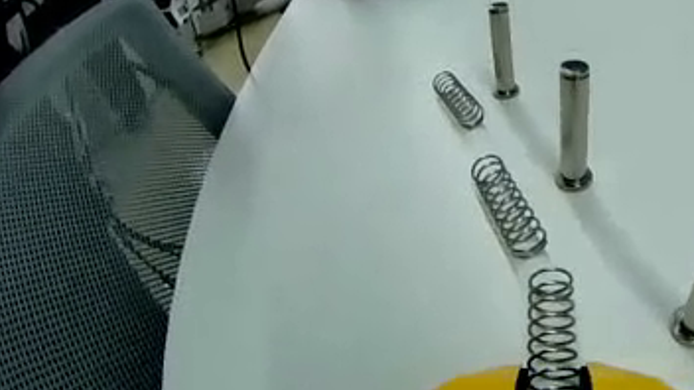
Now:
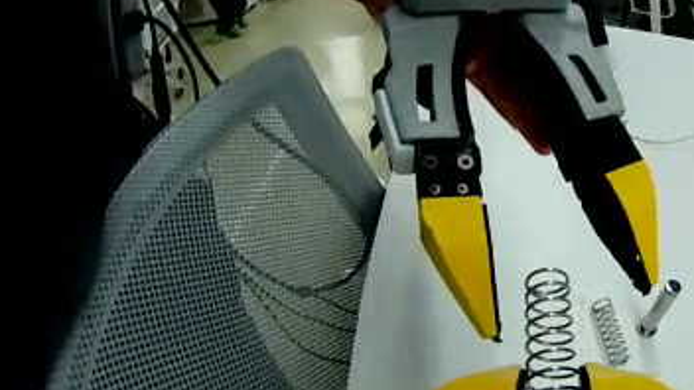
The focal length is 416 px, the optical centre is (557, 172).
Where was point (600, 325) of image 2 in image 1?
[448, 103]
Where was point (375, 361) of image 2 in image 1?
[210, 215]
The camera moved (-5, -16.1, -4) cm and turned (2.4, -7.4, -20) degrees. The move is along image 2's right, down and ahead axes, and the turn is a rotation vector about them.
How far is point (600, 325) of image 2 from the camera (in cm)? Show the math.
Same point in image 1: (448, 103)
Lens distortion: too large to triangulate
Depth by eye: about 29.4 cm
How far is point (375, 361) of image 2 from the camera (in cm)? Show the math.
Same point in image 1: (210, 215)
Lens distortion: too large to triangulate
Depth by eye: about 24.1 cm
